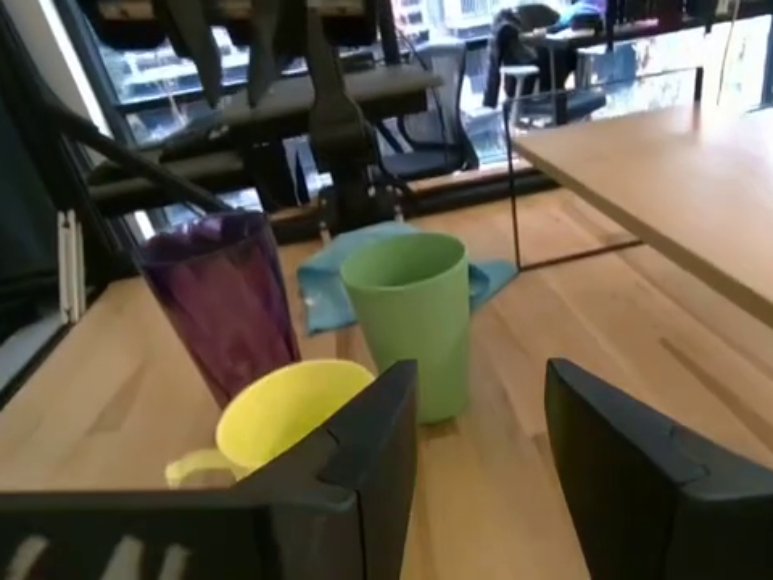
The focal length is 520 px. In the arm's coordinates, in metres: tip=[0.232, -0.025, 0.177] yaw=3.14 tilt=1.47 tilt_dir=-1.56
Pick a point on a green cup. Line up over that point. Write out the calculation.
Green cup: pixel (414, 335)
Spot straight below the gripper: below the image
Error right in the image ≈ -0.042 m
Error up in the image ≈ 0.199 m
Image right, in the arm's axes = (cos(yaw), sin(yaw)) = (cos(3.14), sin(3.14)) = (-1.000, 0.002)
Image up, in the arm's axes = (-sin(yaw), cos(yaw)) = (-0.002, -1.000)
Move = error right * image right + error up * image up = -0.042 * (-1.000, 0.002) + 0.199 * (-0.002, -1.000) = (0.042, -0.199) m
Target = tip + move = (0.232, -0.025) + (0.042, -0.199) = (0.274, -0.224) m
Distance to move = sqrt(0.042^2 + (-0.199)^2) = 0.203 m
Lined up already (within 0.02 m)? 0.203 >= 0.02, so no
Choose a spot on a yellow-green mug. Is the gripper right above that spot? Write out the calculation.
Yellow-green mug: pixel (295, 397)
Spot straight below the gripper: below the image
Error right in the image ≈ -0.116 m
Error up in the image ≈ 0.166 m
Image right, in the arm's axes = (cos(yaw), sin(yaw)) = (cos(3.14), sin(3.14)) = (-1.000, 0.002)
Image up, in the arm's axes = (-sin(yaw), cos(yaw)) = (-0.002, -1.000)
Move = error right * image right + error up * image up = -0.116 * (-1.000, 0.002) + 0.166 * (-0.002, -1.000) = (0.116, -0.166) m
Target = tip + move = (0.232, -0.025) + (0.116, -0.166) = (0.348, -0.191) m
Distance to move = sqrt(0.116^2 + (-0.166)^2) = 0.203 m
Lined up (within 0.02 m)? 0.203 >= 0.02, so no
